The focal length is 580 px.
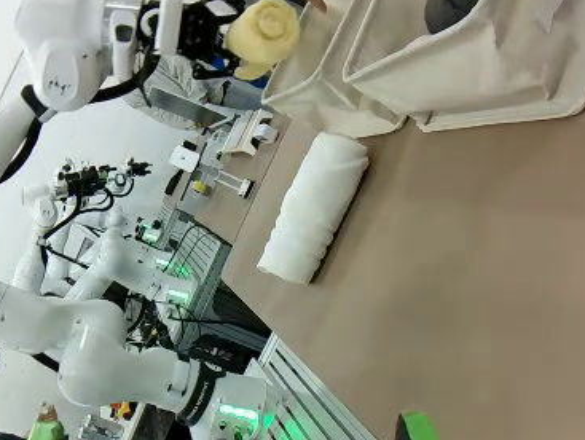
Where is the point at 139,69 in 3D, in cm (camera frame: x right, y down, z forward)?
(-20.7, -21.3, 76.6)

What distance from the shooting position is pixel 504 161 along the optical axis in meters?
0.51

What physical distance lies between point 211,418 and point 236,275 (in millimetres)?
290

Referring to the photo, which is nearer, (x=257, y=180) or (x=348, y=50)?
(x=348, y=50)

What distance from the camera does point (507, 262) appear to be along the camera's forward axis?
450mm

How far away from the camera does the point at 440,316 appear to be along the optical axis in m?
0.50

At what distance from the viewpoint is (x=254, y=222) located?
1208 mm

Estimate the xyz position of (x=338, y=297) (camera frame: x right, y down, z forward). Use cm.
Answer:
(5.7, 9.3, 69.7)

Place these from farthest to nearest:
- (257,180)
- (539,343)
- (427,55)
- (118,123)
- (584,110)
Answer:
(118,123) > (257,180) > (427,55) > (584,110) > (539,343)

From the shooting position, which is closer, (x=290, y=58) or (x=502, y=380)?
(x=502, y=380)

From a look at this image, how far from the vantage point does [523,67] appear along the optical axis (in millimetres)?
417

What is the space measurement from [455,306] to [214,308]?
5.550 feet

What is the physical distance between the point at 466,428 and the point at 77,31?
2.218ft

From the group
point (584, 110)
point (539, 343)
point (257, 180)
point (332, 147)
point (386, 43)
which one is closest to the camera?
point (539, 343)

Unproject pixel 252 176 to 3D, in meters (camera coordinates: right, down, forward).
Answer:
(-0.151, -0.169, 2.210)

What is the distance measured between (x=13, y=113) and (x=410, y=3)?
58.2 centimetres

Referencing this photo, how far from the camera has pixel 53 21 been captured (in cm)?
71.7

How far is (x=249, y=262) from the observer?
110.7 centimetres

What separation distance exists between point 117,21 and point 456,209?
487mm

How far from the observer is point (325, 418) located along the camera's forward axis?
0.86 m

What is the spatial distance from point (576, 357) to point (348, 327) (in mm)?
325

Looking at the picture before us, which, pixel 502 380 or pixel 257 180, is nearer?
pixel 502 380

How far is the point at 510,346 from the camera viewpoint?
0.40 meters
